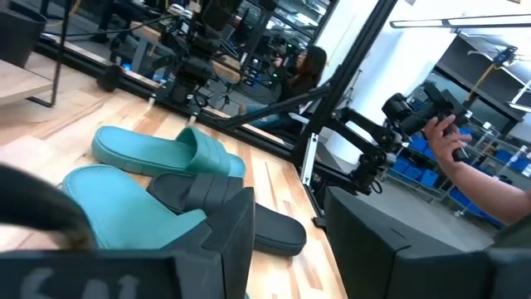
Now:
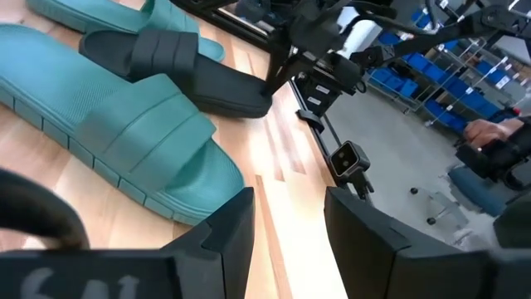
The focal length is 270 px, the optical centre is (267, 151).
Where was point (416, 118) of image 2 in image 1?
[443, 208]
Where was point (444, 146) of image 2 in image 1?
[481, 238]
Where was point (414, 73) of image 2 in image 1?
[432, 163]
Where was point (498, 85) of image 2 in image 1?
[524, 173]
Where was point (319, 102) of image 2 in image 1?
hidden
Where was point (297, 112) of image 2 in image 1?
[313, 219]
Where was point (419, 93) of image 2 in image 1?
[441, 182]
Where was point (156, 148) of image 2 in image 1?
hidden
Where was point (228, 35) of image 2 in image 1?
[247, 146]
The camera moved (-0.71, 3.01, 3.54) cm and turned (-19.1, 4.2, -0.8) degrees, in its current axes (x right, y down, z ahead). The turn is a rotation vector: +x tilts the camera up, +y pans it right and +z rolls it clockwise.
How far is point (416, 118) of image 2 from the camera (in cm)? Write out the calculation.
Match in image 1: (443, 208)
Lens distortion: small
Corrected for the turn = (443, 208) rotated by (19.1, -4.2, 0.8) degrees = (414, 119)
Disparity in x = 414 - 416 = -2 px, too small to triangulate
Estimated depth ≈ 495.5 cm
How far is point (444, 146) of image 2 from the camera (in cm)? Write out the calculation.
Match in image 1: (481, 238)
Lens distortion: small
Corrected for the turn = (481, 238) rotated by (19.1, -4.2, 0.8) degrees = (441, 146)
Disparity in x = 441 - 444 = -3 px, too small to triangulate
Estimated depth ≈ 451.9 cm
